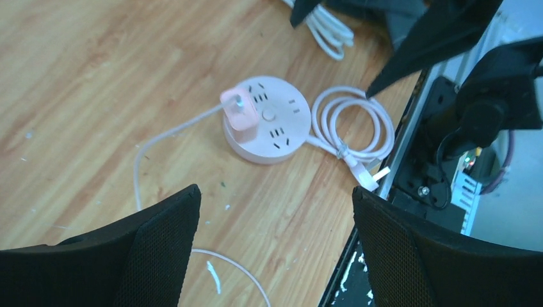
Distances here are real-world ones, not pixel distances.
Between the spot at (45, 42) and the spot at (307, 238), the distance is 377 millimetres.
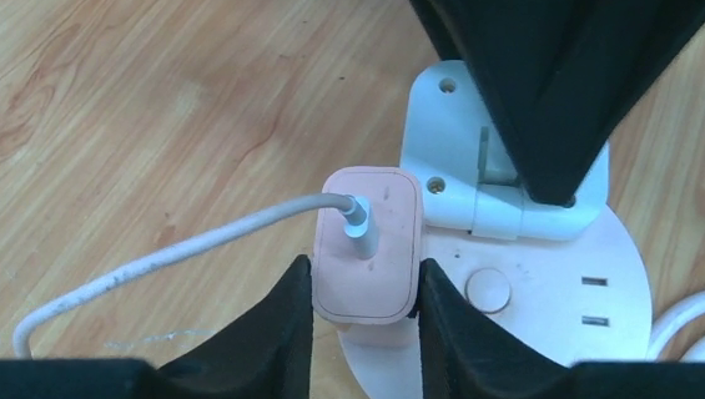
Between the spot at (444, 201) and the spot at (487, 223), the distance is 15 millimetres.
